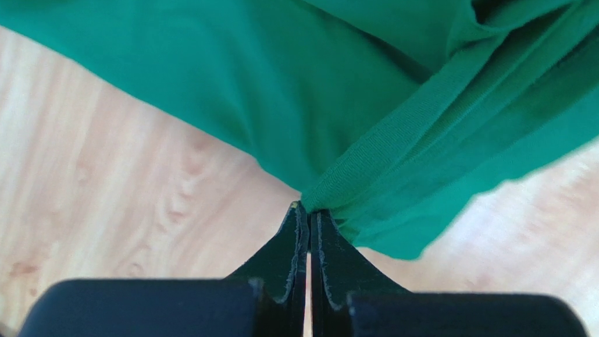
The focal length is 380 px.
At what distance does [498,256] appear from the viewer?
235mm

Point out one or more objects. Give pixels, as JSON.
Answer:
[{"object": "green t-shirt", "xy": [267, 65]}]

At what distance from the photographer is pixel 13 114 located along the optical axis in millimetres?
264

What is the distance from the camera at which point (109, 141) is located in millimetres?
258

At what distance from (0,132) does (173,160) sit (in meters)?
0.128

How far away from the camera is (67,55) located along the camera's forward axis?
0.789 feet

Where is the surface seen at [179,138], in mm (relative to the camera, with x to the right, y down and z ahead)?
(-78, -19, 249)

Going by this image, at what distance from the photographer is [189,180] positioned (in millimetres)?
256

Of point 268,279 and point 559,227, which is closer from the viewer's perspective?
point 268,279

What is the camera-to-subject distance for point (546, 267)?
23.2cm

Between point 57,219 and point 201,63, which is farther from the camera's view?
point 57,219

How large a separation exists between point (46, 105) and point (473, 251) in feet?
0.977

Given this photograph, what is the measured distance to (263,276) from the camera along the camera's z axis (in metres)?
0.079

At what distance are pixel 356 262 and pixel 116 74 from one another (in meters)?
0.213

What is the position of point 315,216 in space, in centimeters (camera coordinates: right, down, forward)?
(0.5, 1.6, 12.7)

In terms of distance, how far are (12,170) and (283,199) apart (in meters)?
0.199

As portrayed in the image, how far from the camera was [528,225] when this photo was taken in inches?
8.93

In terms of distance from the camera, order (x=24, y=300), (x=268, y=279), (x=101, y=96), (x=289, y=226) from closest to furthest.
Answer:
(x=268, y=279) → (x=289, y=226) → (x=101, y=96) → (x=24, y=300)
